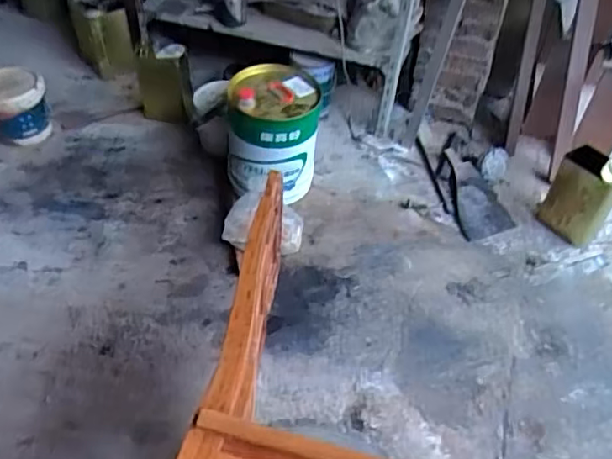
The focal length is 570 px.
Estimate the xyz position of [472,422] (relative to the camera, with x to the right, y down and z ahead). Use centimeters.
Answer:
(37.5, 43.8, 133.0)

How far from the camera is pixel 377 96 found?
74.36 inches

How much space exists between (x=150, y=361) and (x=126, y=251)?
37.4cm

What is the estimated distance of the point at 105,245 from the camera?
160.1 cm

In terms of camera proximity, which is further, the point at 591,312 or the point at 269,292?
the point at 591,312

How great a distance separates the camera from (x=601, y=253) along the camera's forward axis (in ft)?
5.342

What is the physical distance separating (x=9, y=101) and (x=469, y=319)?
1.500 meters

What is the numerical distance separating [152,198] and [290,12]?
0.721 meters

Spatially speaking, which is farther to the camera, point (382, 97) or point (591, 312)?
point (382, 97)

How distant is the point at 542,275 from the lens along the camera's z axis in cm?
161.2

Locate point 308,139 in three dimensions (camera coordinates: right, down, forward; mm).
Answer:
(5, -236, 1519)

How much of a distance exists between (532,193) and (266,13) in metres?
1.001

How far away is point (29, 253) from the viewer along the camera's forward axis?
5.173 feet

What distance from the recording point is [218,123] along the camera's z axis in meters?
1.713

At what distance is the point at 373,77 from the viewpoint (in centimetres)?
183.8

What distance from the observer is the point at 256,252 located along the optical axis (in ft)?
3.062

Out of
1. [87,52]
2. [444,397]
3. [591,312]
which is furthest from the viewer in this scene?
[87,52]

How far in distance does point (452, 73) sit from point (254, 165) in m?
0.681

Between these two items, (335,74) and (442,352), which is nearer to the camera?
(442,352)

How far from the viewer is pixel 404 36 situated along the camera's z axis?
5.565 ft

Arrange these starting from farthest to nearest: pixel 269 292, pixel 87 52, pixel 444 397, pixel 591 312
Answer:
pixel 87 52 → pixel 591 312 → pixel 444 397 → pixel 269 292

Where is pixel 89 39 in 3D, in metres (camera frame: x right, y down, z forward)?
(-0.816, -0.715, 2.122)

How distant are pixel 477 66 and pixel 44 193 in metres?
1.374
